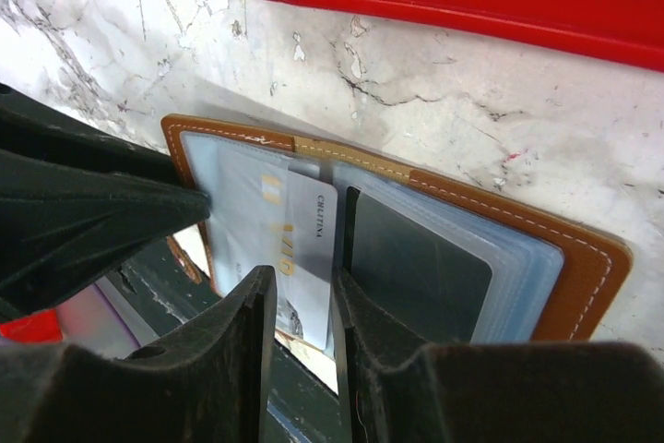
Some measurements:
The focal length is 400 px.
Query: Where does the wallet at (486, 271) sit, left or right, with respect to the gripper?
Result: right
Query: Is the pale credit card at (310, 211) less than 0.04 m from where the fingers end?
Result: yep
